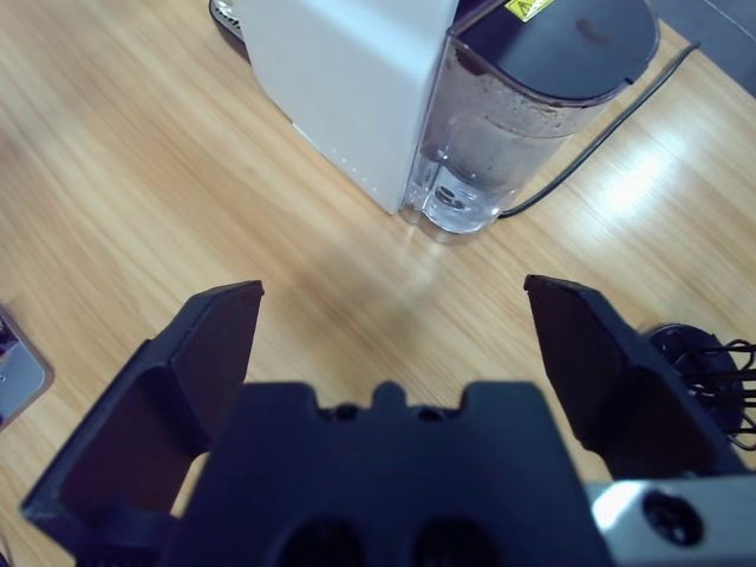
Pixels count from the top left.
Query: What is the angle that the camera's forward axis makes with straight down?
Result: 16°
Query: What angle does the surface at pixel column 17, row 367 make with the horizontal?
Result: 3°
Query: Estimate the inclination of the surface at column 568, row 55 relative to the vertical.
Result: 89°
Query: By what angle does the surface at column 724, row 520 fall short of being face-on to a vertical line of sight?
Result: 37°
